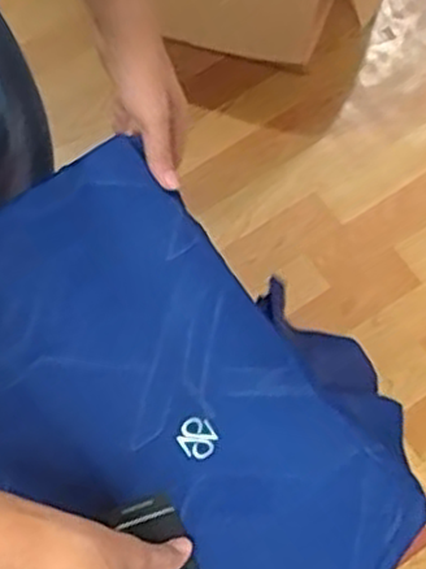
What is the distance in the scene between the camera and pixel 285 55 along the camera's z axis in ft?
4.509

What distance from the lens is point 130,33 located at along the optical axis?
0.607m

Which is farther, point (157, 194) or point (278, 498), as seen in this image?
point (157, 194)

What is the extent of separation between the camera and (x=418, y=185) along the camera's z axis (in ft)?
5.067

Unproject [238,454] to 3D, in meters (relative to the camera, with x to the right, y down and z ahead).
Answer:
(0.018, 0.126, 0.604)

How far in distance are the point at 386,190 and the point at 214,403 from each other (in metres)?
1.002

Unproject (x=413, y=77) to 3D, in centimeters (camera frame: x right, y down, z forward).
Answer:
(38.5, -39.9, 160.8)

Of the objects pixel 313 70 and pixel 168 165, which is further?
pixel 313 70

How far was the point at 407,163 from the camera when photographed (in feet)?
5.096

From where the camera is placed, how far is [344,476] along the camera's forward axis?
59.7 cm

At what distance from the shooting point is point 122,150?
2.203 ft

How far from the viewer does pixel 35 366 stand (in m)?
0.609

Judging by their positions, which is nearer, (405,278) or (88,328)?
(88,328)

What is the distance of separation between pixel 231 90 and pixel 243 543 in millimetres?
1203

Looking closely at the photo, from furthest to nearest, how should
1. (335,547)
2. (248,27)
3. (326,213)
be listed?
(326,213), (248,27), (335,547)

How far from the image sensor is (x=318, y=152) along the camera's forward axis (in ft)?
5.082

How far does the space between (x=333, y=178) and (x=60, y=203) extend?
3.150ft

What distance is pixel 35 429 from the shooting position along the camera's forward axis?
1.949 feet

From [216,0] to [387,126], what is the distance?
0.437 m

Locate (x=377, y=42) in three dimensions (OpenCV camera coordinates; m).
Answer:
(0.315, -0.467, 1.604)

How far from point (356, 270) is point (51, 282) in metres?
0.918

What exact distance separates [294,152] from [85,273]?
0.978m

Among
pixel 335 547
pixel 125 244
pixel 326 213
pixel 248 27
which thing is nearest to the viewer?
pixel 335 547
